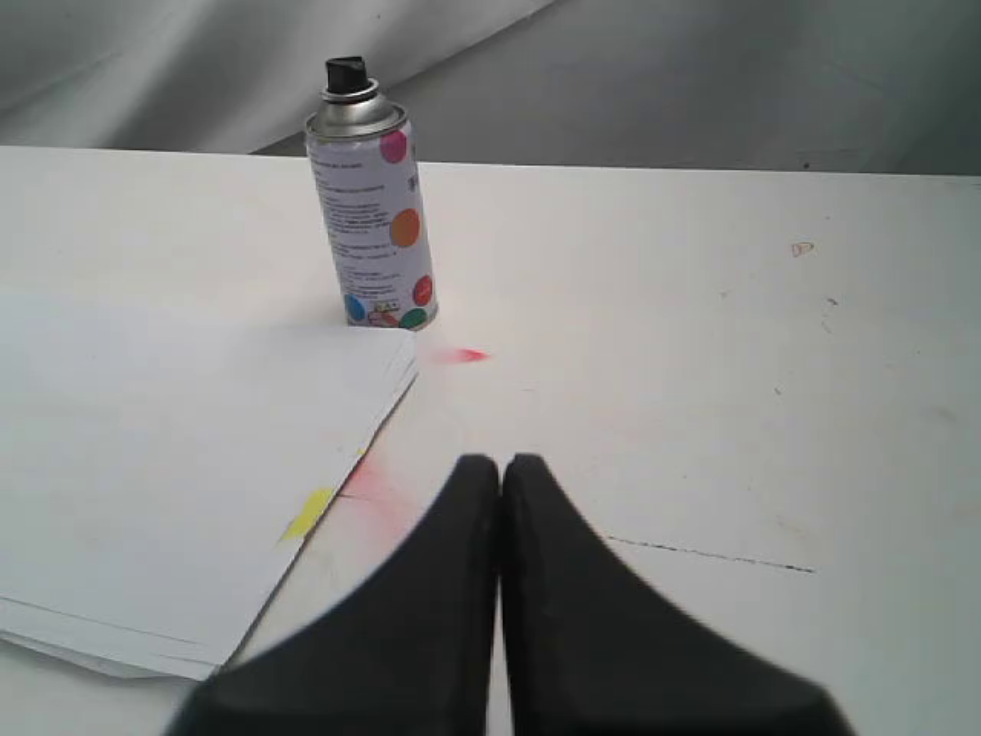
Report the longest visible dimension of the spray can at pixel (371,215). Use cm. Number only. 15.8
